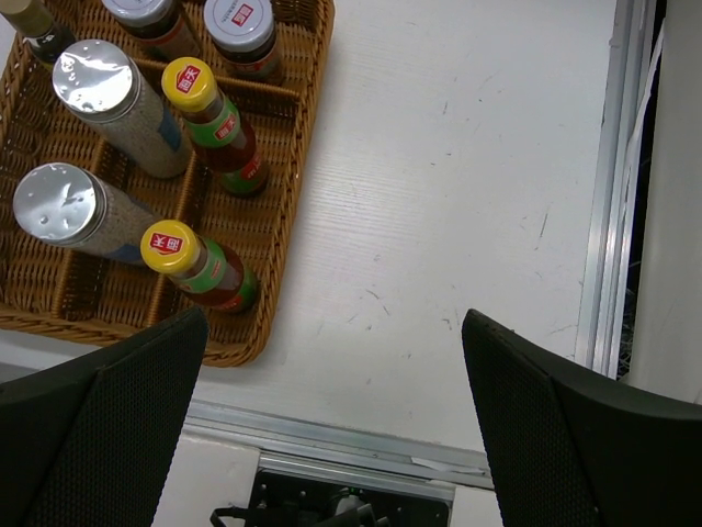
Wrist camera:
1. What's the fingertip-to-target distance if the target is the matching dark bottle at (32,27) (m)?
The matching dark bottle at (32,27) is 0.361 m away.
